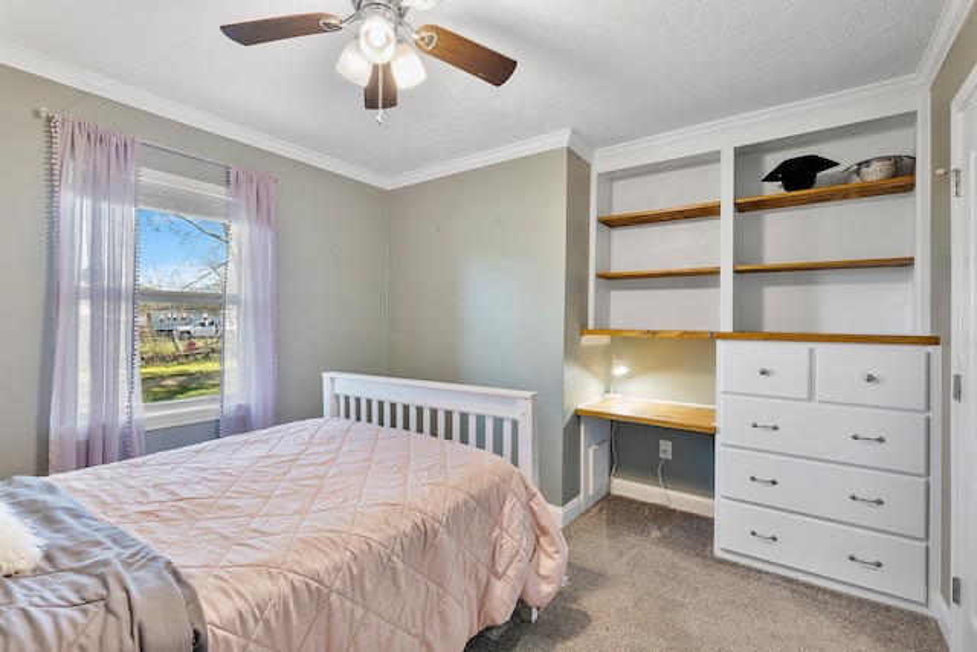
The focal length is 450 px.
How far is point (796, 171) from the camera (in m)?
2.39
